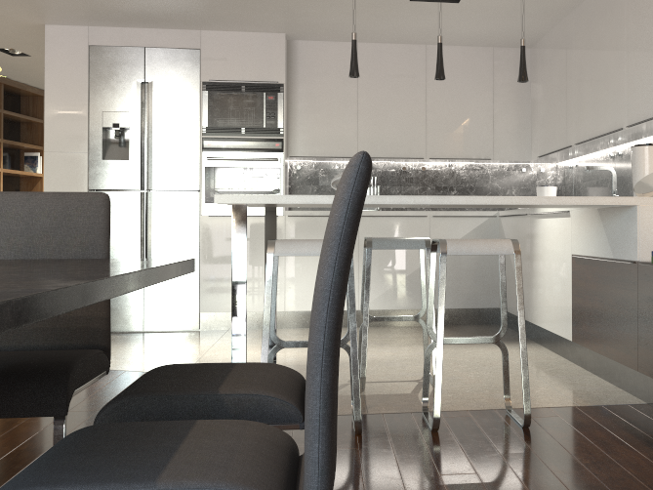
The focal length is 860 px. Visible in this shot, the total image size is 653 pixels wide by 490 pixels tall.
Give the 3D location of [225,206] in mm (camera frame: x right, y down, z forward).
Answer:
(-821, -325, 7397)

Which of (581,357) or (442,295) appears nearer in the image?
(442,295)

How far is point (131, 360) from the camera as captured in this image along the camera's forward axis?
5.83m

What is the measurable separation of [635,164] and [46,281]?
3.52 metres

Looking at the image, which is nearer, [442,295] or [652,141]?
[442,295]

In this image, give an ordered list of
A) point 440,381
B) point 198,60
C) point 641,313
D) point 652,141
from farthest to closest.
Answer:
point 198,60 → point 652,141 → point 641,313 → point 440,381

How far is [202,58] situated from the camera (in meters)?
7.37

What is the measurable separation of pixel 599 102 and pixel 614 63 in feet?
1.21

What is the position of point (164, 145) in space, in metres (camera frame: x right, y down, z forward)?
(-1.31, -0.82, 7.38)

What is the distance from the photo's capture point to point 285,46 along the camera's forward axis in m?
7.38

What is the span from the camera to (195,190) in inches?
296

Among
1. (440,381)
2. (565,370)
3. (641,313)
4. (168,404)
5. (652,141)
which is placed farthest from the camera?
(652,141)

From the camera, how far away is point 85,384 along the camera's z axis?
2.58 metres

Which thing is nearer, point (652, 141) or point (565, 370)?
point (565, 370)

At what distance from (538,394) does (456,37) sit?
3.95 m

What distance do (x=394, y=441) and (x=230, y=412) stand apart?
1605 mm

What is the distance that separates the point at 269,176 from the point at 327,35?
1301 mm

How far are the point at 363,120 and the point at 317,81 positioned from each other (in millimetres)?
523

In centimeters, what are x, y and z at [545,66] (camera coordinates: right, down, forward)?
(185, -152, 709)

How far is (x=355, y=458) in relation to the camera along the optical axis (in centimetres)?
322

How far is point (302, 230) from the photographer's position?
24.3ft

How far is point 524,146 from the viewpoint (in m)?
7.63

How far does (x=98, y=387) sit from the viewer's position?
16.1ft
